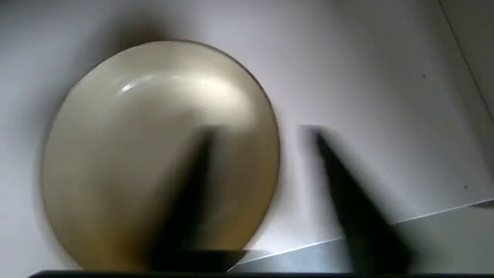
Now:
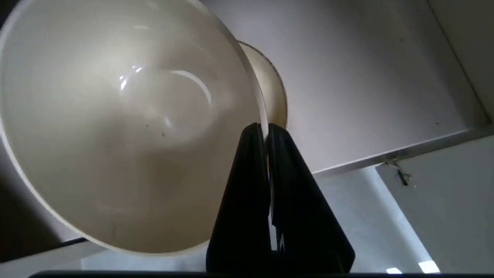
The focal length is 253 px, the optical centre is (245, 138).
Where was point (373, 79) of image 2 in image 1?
[386, 121]
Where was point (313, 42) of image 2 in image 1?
[316, 64]
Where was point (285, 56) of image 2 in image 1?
[278, 80]
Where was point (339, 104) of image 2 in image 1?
[344, 149]
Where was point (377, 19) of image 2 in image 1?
[394, 45]
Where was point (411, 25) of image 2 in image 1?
[433, 58]
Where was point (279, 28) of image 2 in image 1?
[272, 41]
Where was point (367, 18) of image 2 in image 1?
[382, 42]
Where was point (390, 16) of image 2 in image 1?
[409, 43]
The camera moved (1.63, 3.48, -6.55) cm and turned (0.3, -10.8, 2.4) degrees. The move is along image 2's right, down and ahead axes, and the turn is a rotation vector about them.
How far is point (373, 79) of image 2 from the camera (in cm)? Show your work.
Match in image 1: (386, 121)
Lens distortion: small
Without the rotation = (386, 121) rotated by (-0.3, 10.8, -2.4) degrees = (456, 112)
Parallax in x = 456 - 373 = 83 px
Pixels from centre = 456 - 245 = 211 px
Depth = (focal length * move right - pixels from centre * move ahead) / parallax = (253 * 1.63 - 211 * (-6.55)) / 83 = (412.39 - (-1382.05)) / 83 = 1794.44 / 83 = 21.6 cm
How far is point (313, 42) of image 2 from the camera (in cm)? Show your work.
Match in image 1: (316, 64)
Lens distortion: small
Without the rotation = (316, 64) rotated by (-0.3, 10.8, -2.4) degrees = (367, 56)
Parallax in x = 367 - 313 = 54 px
Pixels from centre = 367 - 245 = 122 px
Depth = (focal length * move right - pixels from centre * move ahead) / parallax = (253 * 1.63 - 122 * (-6.55)) / 54 = (412.39 - (-799.1)) / 54 = 1211.49 / 54 = 22.4 cm
